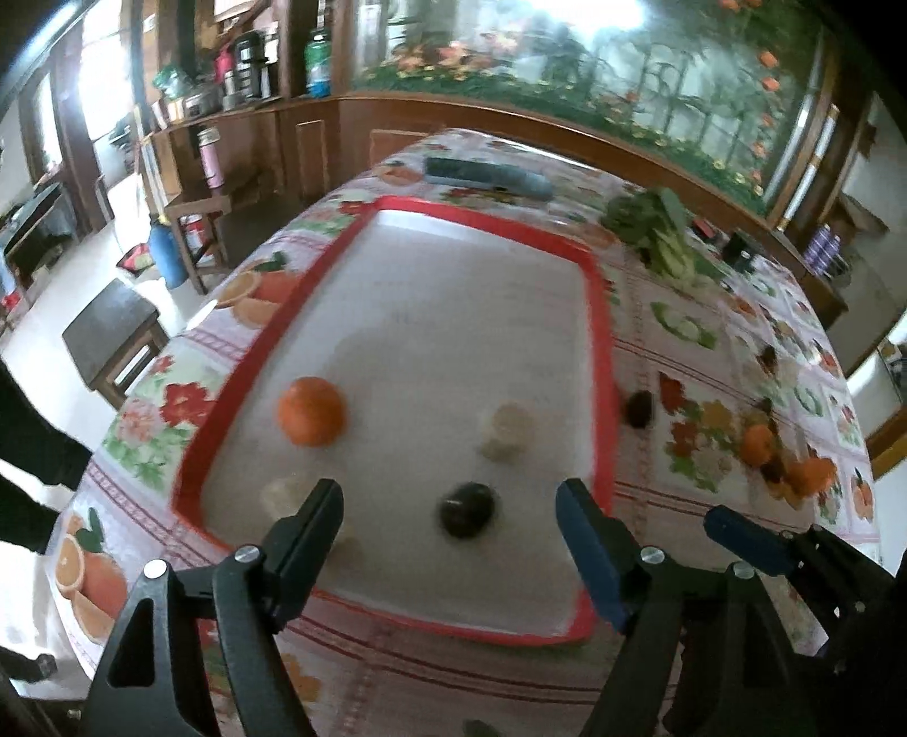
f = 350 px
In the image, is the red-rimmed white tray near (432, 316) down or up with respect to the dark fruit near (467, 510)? up
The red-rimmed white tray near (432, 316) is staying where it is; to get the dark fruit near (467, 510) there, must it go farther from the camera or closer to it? farther
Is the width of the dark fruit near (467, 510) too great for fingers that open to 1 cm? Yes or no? yes
